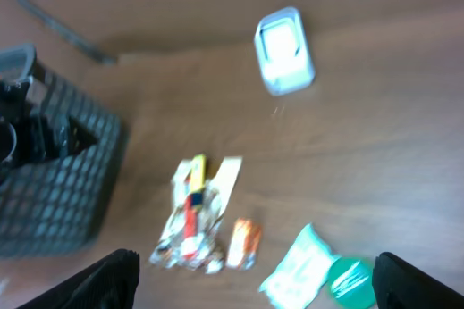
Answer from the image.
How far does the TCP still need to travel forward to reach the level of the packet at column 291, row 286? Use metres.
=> Measured along the approach axis, the fingertips are short of the packet at column 291, row 286 by 0.259 m.
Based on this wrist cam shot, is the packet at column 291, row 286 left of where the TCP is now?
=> no
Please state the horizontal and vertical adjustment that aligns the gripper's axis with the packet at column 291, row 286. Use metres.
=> The sideways and vertical offset from the gripper's axis to the packet at column 291, row 286 is 0.053 m to the right and 0.298 m down.
